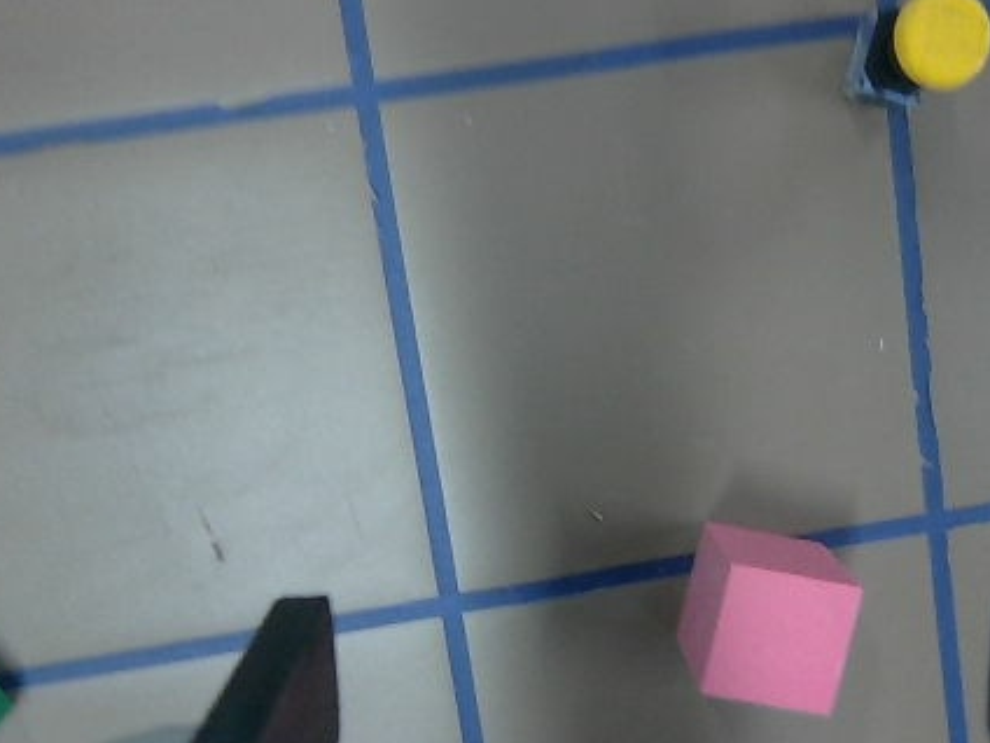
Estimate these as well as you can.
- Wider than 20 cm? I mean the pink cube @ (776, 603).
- Nope
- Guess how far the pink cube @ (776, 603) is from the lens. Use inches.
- Approx. 18.1 in
